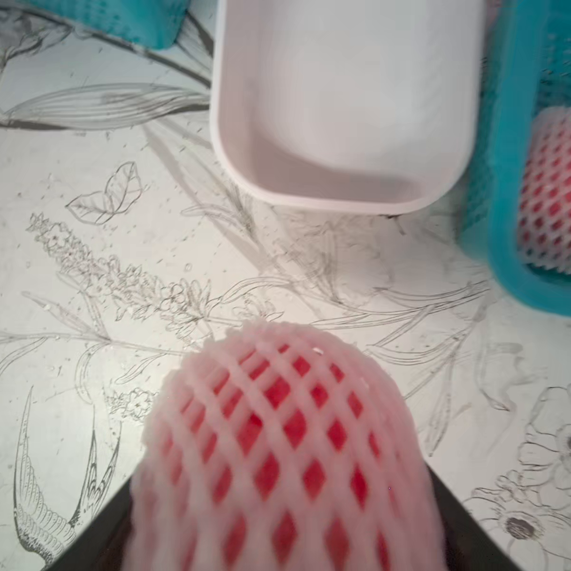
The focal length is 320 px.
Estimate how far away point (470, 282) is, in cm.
25.9
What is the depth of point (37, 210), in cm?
26.7
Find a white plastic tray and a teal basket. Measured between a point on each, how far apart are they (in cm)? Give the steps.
White plastic tray: at (347, 82), depth ≈ 26.4 cm
Teal basket: at (569, 50), depth ≈ 25.9 cm
Offset across the image ≈ 18.0 cm
Depth offset = 26.4 − 25.9 = 0.5 cm
Total distance = √(offset across the image² + depth offset²) = √(18.0² + 0.5²) = 18.0 cm
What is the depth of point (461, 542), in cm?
6.1
